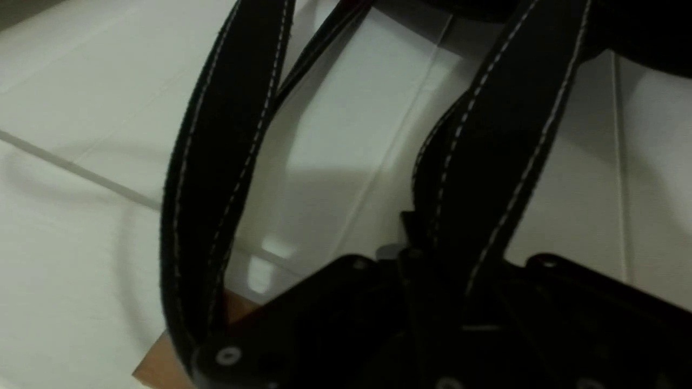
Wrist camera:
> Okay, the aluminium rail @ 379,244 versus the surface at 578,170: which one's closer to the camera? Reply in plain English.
I can't find the aluminium rail in this picture.
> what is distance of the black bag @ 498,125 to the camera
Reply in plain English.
It's 0.112 meters away.
